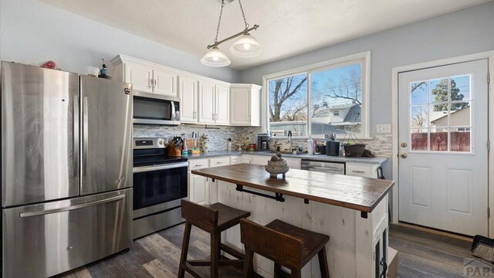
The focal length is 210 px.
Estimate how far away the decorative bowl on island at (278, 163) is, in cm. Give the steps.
Edges: (269, 158), (284, 178)
Physical size ≈ 19.7 cm
Apparent size = sqrt((284 - 269)^2 + (178 - 158)^2) = 25 px
Depth = focal length * physical size / apparent size = 210 * 19.7 / 25 = 165.5 cm
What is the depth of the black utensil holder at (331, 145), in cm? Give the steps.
Edges: (331, 132), (332, 156)
Physical size ≈ 34.7 cm
Apparent size = sqrt((332 - 331)^2 + (156 - 132)^2) = 24 px
Depth = focal length * physical size / apparent size = 210 * 34.7 / 24 = 303.6 cm
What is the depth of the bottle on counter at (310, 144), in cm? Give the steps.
Edges: (310, 136), (310, 154)
Physical size ≈ 29.4 cm
Apparent size = 154 - 136 = 18 px
Depth = focal length * physical size / apparent size = 210 * 29.4 / 18 = 343.0 cm
